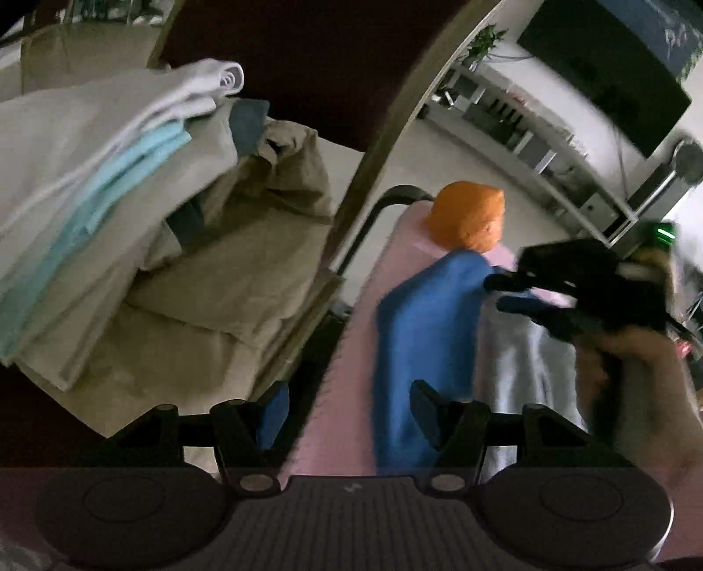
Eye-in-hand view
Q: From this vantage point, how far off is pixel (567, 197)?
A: 177 cm.
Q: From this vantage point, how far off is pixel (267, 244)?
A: 21 cm.
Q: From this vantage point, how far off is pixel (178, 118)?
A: 13 cm.
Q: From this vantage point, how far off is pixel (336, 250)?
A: 32 cm.
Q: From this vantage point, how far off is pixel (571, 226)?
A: 194 cm.
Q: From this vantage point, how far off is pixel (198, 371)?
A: 15 cm.
